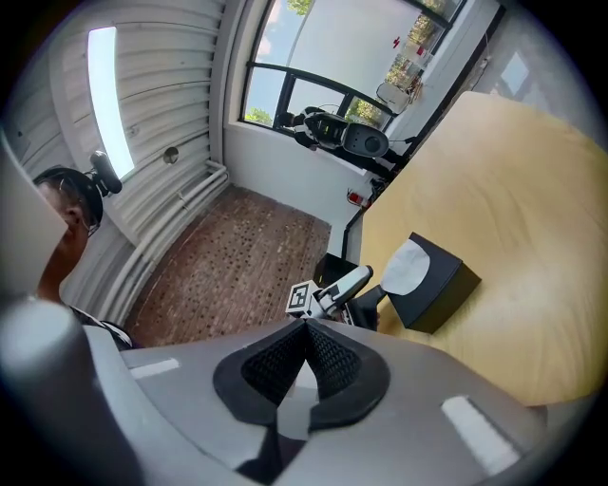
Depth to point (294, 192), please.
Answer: about 2.45 m
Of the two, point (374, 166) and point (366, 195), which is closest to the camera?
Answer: point (374, 166)
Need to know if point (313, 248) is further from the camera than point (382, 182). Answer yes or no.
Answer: yes
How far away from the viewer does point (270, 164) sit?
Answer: about 2.14 m
